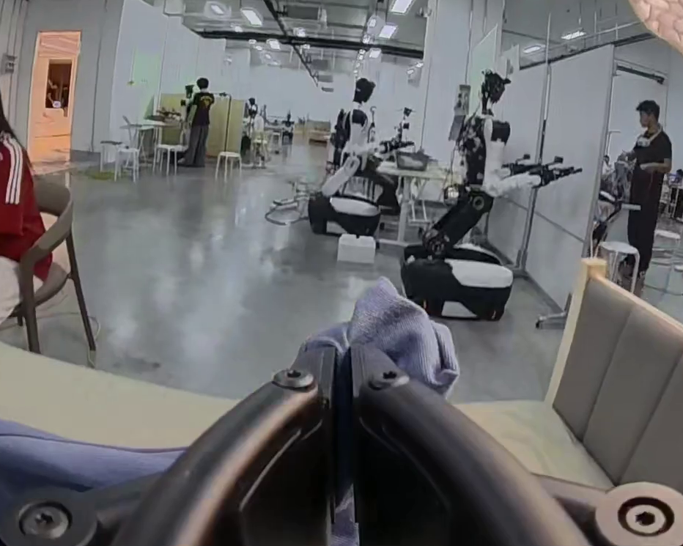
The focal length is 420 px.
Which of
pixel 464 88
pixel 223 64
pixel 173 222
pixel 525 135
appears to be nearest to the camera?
pixel 525 135

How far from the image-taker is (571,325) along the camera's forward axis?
910mm

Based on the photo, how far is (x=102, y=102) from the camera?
547.1 centimetres

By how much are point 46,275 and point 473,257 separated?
7.711 ft

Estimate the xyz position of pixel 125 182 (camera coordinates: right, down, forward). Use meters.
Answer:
(-2.937, -1.088, 5.082)

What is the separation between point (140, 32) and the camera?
5547 millimetres

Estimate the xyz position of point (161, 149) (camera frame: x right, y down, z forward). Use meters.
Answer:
(-2.891, -1.837, 6.029)

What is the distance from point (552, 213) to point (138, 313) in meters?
2.778

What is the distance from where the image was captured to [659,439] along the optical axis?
58.1cm

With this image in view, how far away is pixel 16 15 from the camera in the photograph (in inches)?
186.54

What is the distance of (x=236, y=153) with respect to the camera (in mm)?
6446

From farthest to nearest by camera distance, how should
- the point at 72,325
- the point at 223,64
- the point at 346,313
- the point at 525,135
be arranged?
the point at 223,64
the point at 525,135
the point at 346,313
the point at 72,325

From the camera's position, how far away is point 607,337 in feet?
2.521

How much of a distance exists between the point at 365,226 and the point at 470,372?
6.748 ft

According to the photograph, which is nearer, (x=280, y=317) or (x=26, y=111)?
(x=280, y=317)

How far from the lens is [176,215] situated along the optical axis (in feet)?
13.448

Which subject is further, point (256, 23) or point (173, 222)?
point (256, 23)

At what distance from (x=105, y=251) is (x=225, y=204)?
1.943 meters

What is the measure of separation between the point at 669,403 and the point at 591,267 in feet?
1.275

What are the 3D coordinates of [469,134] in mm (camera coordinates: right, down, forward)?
(767, -802, 2298)

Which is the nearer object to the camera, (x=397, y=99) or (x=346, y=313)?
(x=346, y=313)

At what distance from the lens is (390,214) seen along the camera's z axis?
172.75 inches

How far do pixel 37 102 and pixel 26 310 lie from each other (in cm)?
674.0
